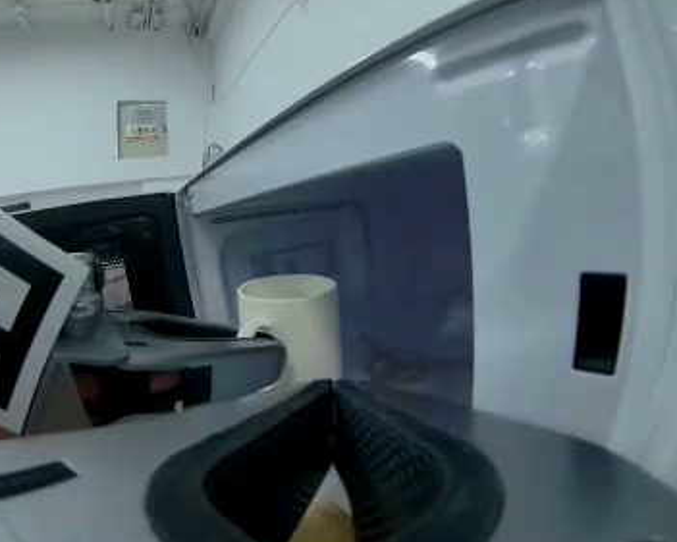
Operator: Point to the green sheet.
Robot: I can't spot any green sheet.
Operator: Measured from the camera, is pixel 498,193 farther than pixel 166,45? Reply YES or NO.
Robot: NO
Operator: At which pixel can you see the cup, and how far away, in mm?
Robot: 286,319, 192 millimeters
